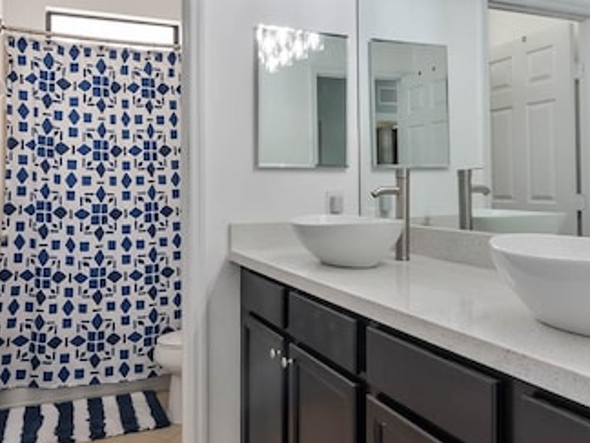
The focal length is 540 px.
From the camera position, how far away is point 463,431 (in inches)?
36.9

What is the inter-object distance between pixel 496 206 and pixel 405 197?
298mm

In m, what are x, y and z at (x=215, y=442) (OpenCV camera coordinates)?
(-0.30, 0.83, 2.12)

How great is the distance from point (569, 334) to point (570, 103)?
0.81 m

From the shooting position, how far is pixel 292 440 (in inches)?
65.7

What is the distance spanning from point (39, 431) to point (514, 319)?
2396 millimetres

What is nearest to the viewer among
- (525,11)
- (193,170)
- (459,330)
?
(459,330)

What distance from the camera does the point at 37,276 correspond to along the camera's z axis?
2.89m

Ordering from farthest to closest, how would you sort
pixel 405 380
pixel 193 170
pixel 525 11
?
pixel 193 170 → pixel 525 11 → pixel 405 380

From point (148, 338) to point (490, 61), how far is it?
7.69 ft

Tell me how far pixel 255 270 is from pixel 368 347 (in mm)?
736

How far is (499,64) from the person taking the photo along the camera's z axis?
165 centimetres

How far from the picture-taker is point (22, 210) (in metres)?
2.84

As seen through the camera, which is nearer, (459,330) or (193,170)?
(459,330)

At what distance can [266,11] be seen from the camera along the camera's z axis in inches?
82.8

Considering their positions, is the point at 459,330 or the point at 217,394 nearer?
the point at 459,330

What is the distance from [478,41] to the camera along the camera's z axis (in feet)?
5.66

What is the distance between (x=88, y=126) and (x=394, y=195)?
1.80 meters

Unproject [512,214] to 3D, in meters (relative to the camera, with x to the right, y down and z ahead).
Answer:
(0.68, -0.03, 1.66)

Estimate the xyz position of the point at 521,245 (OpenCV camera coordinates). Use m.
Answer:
(0.49, 0.05, 1.15)

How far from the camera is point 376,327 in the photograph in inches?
47.7

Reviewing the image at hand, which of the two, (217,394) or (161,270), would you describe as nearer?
(217,394)

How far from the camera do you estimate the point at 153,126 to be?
10.1ft
